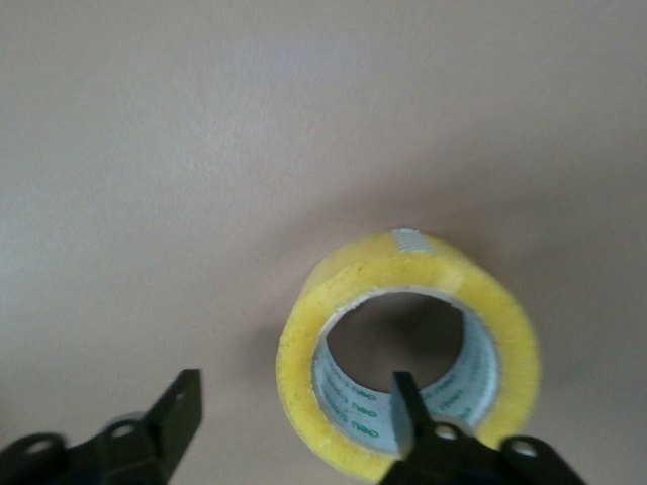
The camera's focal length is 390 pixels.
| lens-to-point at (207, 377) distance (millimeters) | 229 |
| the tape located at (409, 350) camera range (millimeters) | 213 |
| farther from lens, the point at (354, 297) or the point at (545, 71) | point at (545, 71) |
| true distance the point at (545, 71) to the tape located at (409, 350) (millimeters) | 154 |
